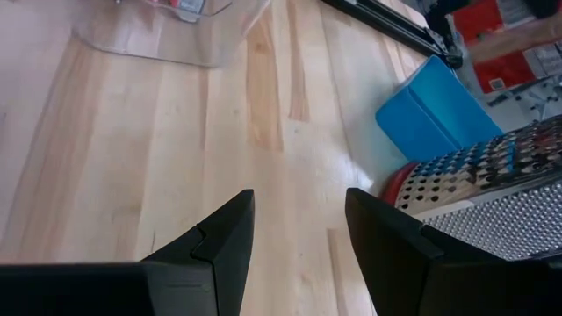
> I need to know if the spot at (247, 254) is closer than 2 inches to the camera. Format: JSON
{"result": false}
> Let me know the depth of the spot at (159, 169). In inches, please. Format: JSON
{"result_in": 9.4}
> distance from camera to the spot at (464, 207)? In inches, please. Format: JSON
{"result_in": 10.2}
> Work out how far the spot at (428, 35) is from the camera's viewpoint. In inches, please. Format: JSON
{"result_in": 26.4}
> How do the spot at (279, 221) and the spot at (407, 51) compare, which is closer to the camera? Format: JSON
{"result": "spot at (279, 221)"}
